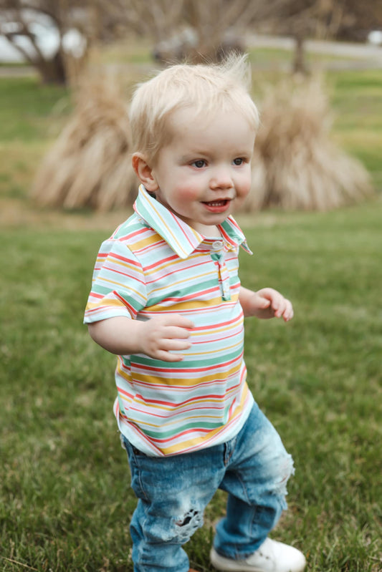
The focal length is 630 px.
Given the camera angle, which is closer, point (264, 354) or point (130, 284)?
point (130, 284)

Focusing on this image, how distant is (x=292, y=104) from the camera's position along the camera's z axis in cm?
981

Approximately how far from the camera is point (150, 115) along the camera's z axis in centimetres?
164

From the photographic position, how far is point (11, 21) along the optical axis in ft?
72.7

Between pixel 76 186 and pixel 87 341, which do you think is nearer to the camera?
pixel 87 341

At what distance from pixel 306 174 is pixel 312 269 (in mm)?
4460

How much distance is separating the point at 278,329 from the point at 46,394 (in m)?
1.66

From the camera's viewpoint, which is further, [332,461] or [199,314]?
[332,461]

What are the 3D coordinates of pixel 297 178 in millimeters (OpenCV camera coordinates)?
(1643, -1665, 9773)

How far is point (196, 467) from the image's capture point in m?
1.81

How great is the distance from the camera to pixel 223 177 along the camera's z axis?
5.40 ft

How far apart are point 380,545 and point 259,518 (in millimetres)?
463

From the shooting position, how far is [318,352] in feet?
12.4

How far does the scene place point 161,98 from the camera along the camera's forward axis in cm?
162

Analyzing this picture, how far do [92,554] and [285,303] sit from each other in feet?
3.51

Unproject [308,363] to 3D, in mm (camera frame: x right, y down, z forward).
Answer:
(678, 447, 3641)

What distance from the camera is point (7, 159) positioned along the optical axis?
1266cm

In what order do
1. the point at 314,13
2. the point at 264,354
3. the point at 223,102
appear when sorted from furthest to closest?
the point at 314,13 → the point at 264,354 → the point at 223,102

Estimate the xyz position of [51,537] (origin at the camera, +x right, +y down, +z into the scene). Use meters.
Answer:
(-0.49, 0.88, 2.21)

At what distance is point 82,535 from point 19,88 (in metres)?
24.5

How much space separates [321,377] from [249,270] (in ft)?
7.32

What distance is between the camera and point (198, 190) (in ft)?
5.43

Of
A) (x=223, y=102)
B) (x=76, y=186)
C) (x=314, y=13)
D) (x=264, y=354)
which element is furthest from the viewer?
(x=314, y=13)
